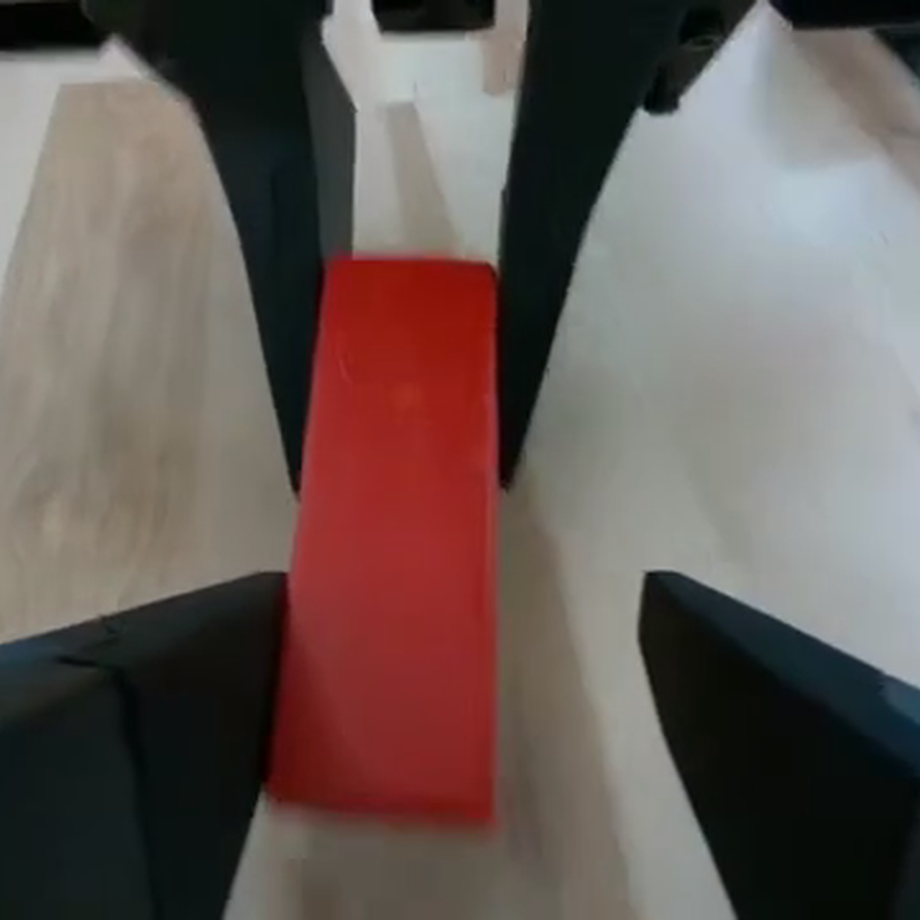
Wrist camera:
| end effector line-up move for the red block at (387,704) | 0.4 in to the left / 0.0 in down |
